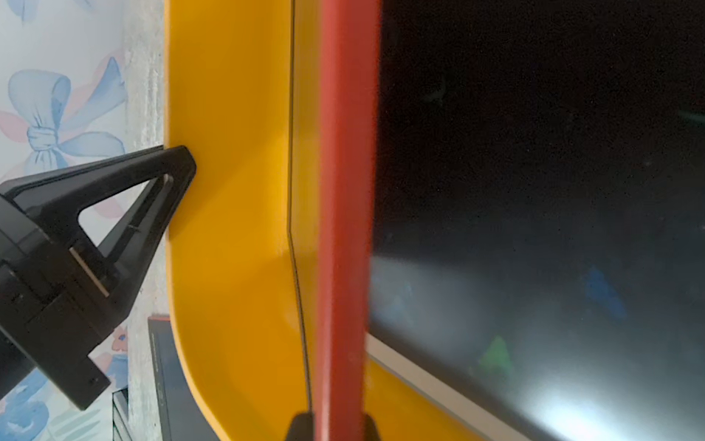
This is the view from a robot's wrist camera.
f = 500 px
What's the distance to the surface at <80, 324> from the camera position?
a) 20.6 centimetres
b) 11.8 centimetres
a

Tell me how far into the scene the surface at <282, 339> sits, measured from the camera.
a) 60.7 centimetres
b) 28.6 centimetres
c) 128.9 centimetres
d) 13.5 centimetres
b

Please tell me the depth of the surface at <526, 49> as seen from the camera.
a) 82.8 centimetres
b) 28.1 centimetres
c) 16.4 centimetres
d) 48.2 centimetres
c

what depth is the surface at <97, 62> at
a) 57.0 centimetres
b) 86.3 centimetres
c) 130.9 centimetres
a

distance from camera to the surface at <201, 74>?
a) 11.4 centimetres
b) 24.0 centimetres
b

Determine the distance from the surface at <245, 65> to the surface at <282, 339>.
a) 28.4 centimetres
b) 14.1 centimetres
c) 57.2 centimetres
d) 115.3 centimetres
b

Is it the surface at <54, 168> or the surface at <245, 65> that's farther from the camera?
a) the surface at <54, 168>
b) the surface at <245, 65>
a

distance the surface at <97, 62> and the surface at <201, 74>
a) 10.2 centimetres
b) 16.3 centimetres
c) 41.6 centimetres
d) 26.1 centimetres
c

